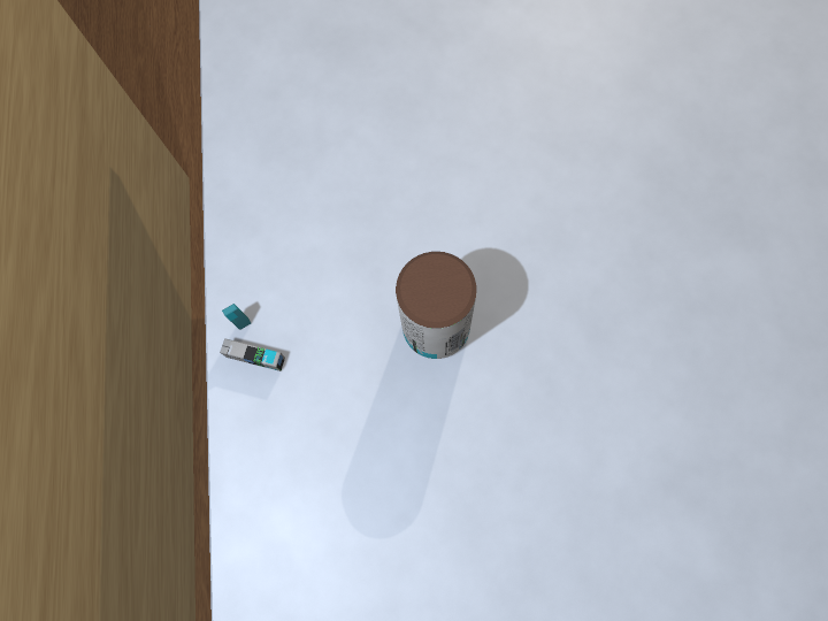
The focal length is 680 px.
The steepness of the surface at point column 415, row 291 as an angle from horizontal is 0°.
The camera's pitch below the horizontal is 73°.
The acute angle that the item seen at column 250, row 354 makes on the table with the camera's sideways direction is 15°.
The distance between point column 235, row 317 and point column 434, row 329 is 20.6 cm.
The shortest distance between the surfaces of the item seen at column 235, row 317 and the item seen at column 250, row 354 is 1.5 cm.
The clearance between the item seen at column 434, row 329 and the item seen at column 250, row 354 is 11.7 cm.
